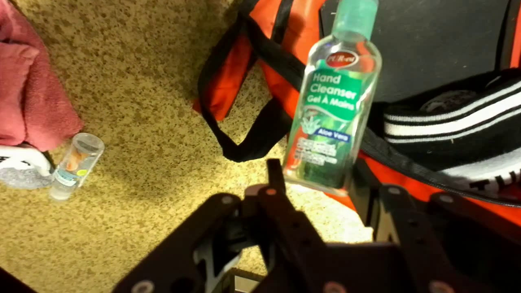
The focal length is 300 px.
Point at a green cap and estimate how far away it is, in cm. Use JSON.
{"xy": [355, 16], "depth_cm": 15.6}
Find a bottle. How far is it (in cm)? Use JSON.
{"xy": [344, 58], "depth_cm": 14.9}
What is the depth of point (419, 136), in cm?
31.9
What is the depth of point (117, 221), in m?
0.44
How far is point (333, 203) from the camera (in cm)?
47.1
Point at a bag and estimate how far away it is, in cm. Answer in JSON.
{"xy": [275, 31], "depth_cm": 28.0}
